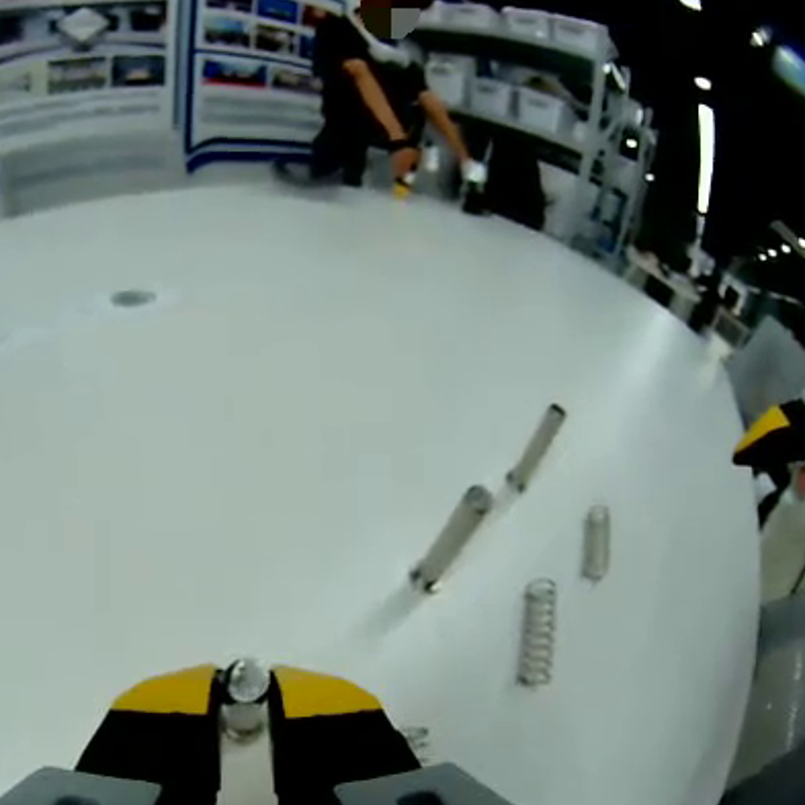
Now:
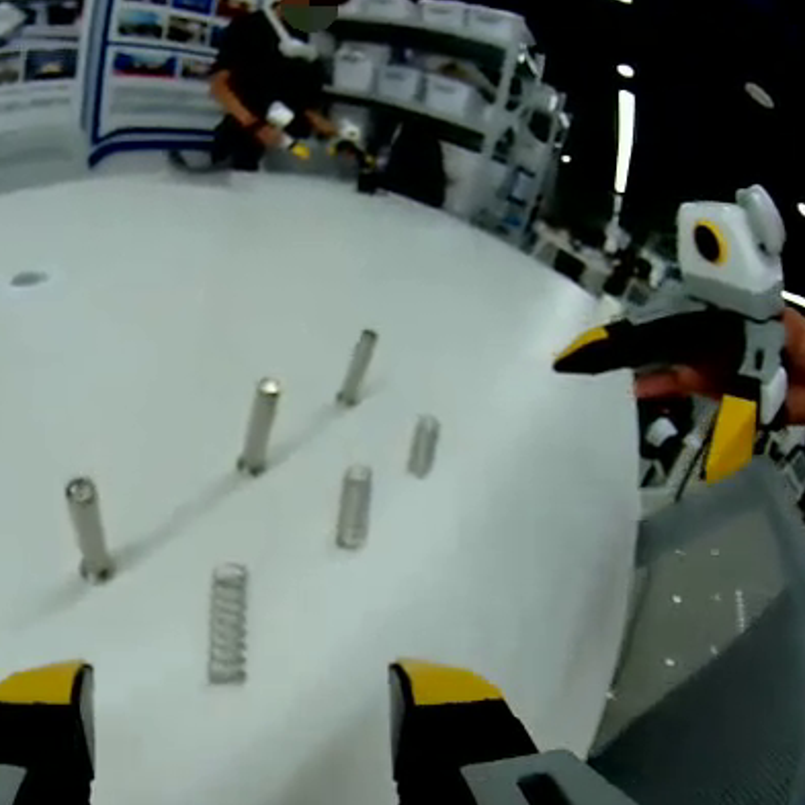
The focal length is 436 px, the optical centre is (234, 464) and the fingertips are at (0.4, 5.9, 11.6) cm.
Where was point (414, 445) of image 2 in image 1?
[588, 542]
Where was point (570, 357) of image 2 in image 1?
[751, 448]
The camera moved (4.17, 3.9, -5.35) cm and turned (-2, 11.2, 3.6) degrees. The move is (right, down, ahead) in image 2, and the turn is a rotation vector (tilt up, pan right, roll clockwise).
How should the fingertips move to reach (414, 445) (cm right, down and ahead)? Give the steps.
Same point in image 1: (588, 542)
Lens distortion: too large to triangulate
Depth ≈ 27.2 cm
Right of the camera ≈ 12.0 cm
Down from the camera ≈ -1.3 cm
Offset = (right, down, depth) - fingertips = (12.0, -1.3, 27.2) - (0.4, 5.9, 11.6) = (11.6, -7.2, 15.6) cm
If I closed now, would that point be between the fingertips? no
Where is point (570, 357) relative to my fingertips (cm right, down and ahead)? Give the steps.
Same point in image 1: (751, 448)
Lens distortion: too large to triangulate
Depth ≈ 20.8 cm
Right of the camera ≈ 21.1 cm
Down from the camera ≈ -6.7 cm
Offset = (right, down, depth) - fingertips = (21.1, -6.7, 20.8) - (0.4, 5.9, 11.6) = (20.7, -12.6, 9.2) cm
If I closed now, would that point be between the fingertips? no
